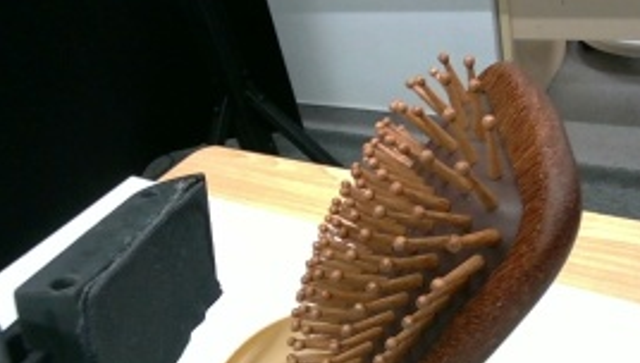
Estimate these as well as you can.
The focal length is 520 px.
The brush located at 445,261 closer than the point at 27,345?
no
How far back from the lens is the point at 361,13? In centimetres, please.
149.0
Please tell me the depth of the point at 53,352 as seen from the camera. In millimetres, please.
68
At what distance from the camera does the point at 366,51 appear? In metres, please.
1.563
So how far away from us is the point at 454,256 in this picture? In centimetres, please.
11.1
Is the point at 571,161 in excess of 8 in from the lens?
no
